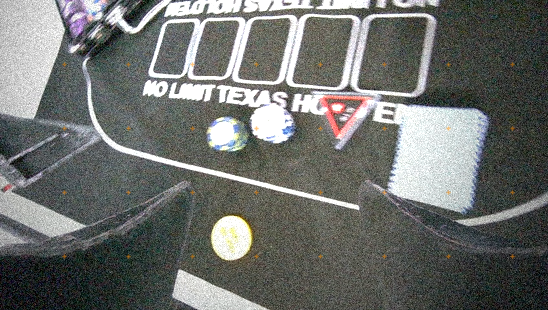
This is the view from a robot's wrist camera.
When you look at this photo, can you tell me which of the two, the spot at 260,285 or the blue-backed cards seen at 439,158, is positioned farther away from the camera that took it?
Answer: spot at 260,285
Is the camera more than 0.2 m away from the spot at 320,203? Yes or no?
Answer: yes
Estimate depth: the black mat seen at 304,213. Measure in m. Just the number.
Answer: 0.306
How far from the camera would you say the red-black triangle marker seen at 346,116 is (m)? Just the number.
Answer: 0.299
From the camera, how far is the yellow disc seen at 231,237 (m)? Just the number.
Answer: 0.327
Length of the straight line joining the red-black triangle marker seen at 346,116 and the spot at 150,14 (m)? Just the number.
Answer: 0.370
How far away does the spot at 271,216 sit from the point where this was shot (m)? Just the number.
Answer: 0.319
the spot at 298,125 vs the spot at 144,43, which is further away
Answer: spot at 144,43
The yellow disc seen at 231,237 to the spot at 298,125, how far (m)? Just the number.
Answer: 0.153
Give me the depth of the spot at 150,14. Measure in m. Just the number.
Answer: 0.451
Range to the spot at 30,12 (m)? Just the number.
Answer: 0.588
